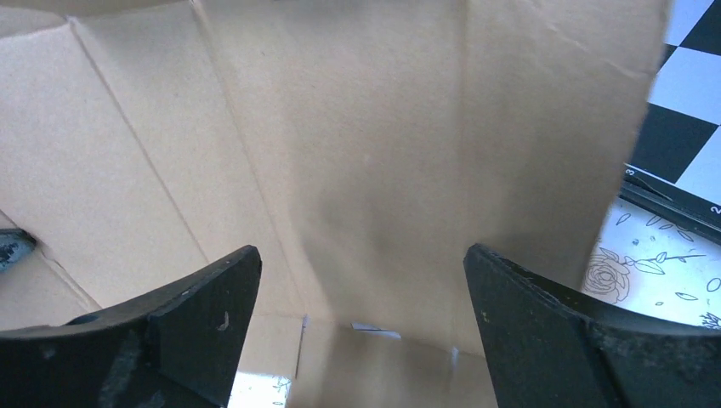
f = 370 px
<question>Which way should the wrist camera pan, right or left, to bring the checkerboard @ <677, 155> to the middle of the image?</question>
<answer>right</answer>
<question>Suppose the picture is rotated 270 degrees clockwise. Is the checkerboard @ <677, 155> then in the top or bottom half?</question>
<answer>top</answer>
